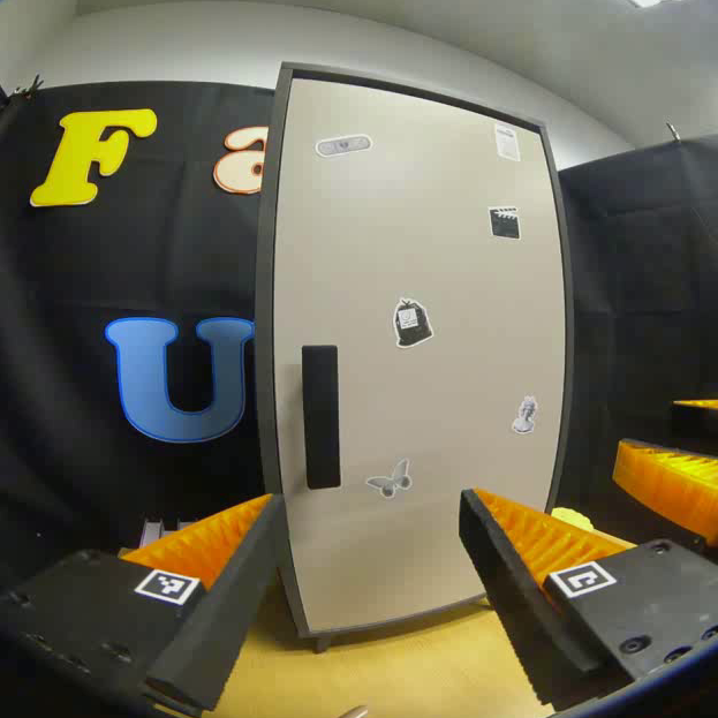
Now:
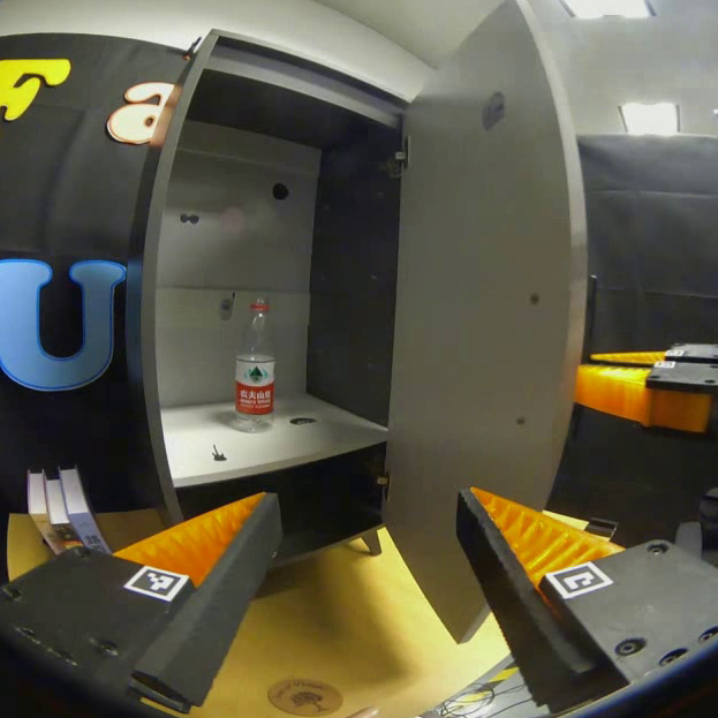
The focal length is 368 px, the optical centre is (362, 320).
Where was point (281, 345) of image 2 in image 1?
hidden
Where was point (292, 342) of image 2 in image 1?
hidden
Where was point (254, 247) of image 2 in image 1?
hidden
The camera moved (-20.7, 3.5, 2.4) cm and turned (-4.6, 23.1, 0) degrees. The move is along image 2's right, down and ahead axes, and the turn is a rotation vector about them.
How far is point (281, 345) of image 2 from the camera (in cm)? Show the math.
Match in image 1: hidden, so can't triangulate
Depth by eye: about 75.0 cm
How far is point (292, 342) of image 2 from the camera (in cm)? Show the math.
Match in image 1: hidden, so can't triangulate
Depth by eye: about 76.5 cm
